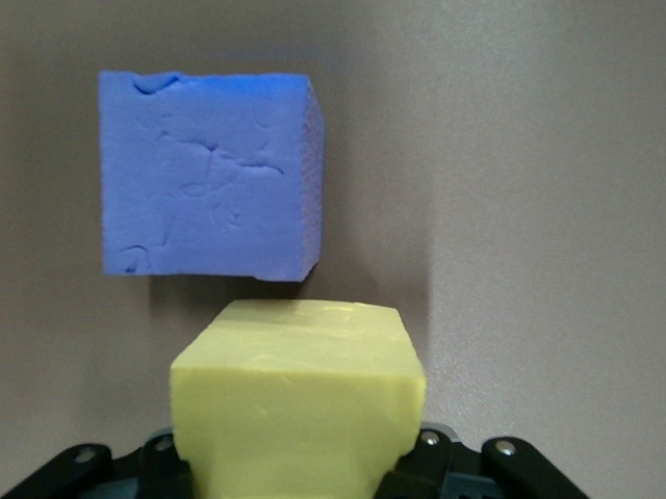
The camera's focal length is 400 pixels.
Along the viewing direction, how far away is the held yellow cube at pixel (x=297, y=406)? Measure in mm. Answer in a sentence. The image puts the held yellow cube at pixel (x=297, y=406) at a depth of 97 mm.
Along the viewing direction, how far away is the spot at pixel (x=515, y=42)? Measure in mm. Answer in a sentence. The image puts the spot at pixel (x=515, y=42) at a depth of 162 mm.
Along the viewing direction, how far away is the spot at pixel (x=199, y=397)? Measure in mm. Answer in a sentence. The image puts the spot at pixel (x=199, y=397) at a depth of 97 mm.
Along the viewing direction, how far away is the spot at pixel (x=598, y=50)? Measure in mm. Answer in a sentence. The image puts the spot at pixel (x=598, y=50) at a depth of 161 mm.
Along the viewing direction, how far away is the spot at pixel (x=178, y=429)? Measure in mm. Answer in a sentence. The image puts the spot at pixel (x=178, y=429) at a depth of 100 mm.
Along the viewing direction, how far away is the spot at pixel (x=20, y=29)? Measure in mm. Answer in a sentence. The image puts the spot at pixel (x=20, y=29) at a depth of 177 mm.
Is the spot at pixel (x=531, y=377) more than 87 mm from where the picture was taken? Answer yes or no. Yes.
